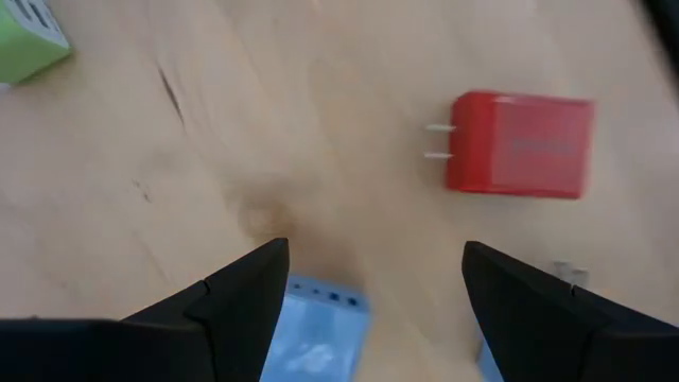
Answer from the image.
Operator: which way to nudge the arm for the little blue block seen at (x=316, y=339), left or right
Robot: Left
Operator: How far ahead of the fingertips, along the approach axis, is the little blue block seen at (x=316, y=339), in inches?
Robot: 1.0 inches
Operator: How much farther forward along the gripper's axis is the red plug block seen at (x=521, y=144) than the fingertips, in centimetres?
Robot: 5.2 centimetres
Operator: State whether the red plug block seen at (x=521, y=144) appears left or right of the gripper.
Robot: Right
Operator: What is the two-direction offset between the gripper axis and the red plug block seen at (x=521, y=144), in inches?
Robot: 2.7 inches to the right and 1.0 inches up
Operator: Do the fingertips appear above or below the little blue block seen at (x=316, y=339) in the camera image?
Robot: Above
